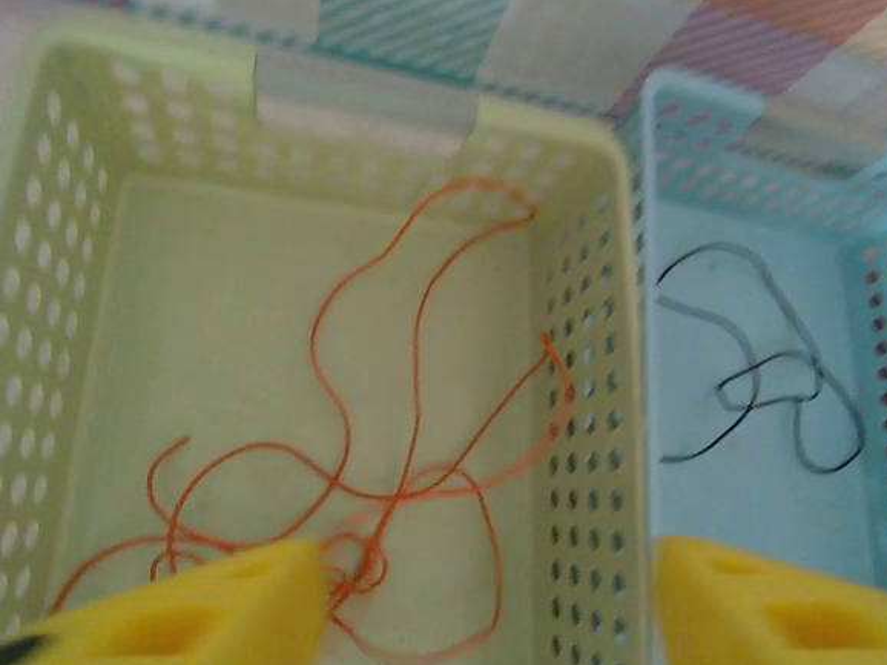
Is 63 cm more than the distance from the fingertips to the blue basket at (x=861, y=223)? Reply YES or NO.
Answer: YES
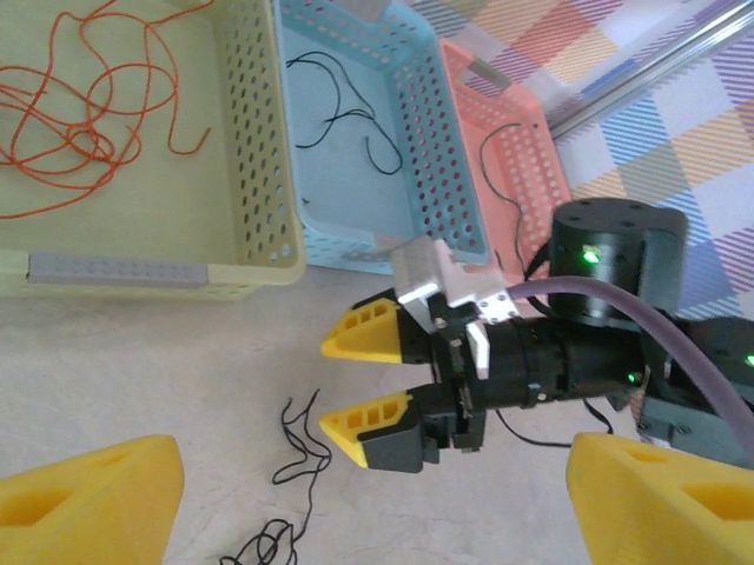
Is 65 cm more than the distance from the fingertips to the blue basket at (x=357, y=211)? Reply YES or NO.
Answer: YES
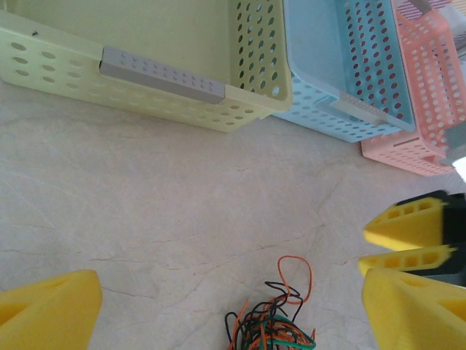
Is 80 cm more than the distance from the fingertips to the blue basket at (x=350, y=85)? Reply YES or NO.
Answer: YES
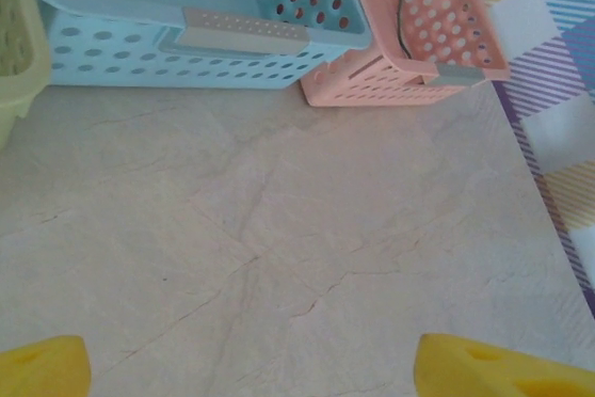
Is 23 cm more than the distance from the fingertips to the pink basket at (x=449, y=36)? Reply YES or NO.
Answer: NO
